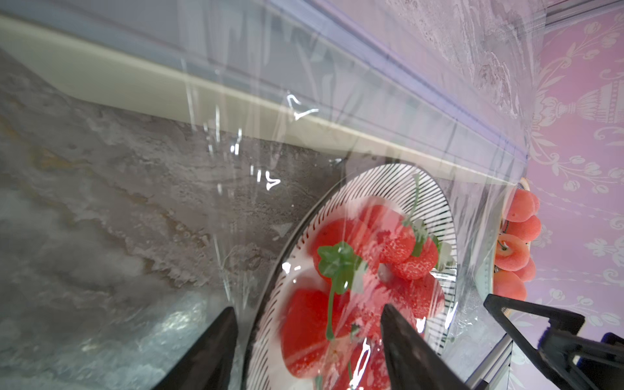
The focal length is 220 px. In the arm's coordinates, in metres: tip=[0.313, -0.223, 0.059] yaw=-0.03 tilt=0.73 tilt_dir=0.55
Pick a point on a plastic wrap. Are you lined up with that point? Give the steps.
Plastic wrap: pixel (146, 214)
Where the gripper would land if lowered vertically: (263, 274)
Error right in the image ≈ -0.055 m
Error up in the image ≈ 0.041 m
Image right, in the arm's axes = (cos(yaw), sin(yaw)) = (cos(-0.03), sin(-0.03)) = (1.000, -0.030)
Image up, in the arm's axes = (-sin(yaw), cos(yaw)) = (0.030, 1.000)
Move = error right * image right + error up * image up = -0.055 * (1.000, -0.030) + 0.041 * (0.030, 1.000) = (-0.054, 0.043) m
Goal = tip + move = (0.313, -0.223) + (-0.054, 0.043) = (0.259, -0.180) m
Distance to move = sqrt((-0.054)^2 + 0.043^2) = 0.069 m
Lined up (within 0.02 m)? 0.069 >= 0.02, so no
